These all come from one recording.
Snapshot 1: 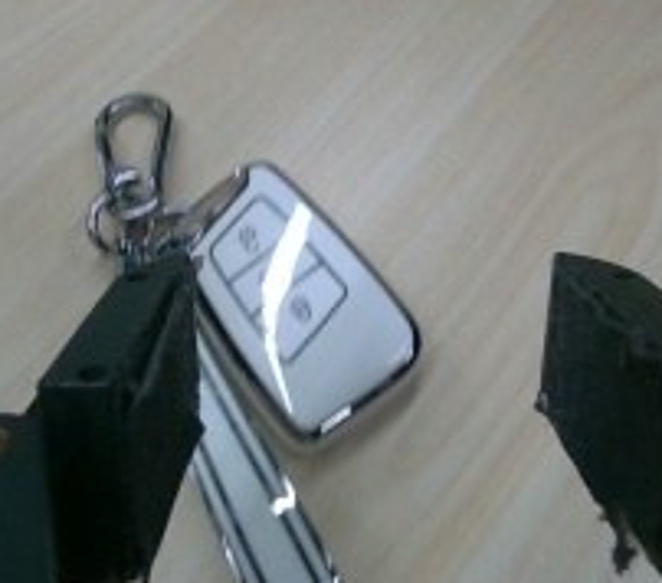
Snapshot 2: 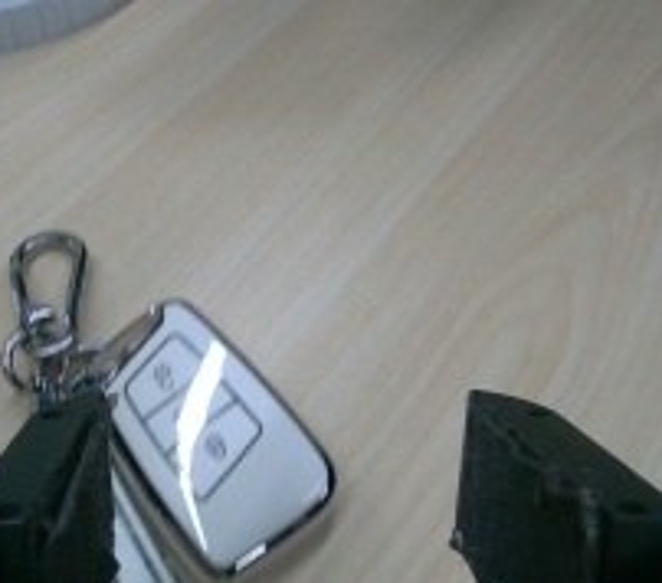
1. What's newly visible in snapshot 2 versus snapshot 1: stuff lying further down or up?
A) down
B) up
B
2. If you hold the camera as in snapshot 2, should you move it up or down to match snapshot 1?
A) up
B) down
B
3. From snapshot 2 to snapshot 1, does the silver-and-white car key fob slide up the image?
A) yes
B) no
A
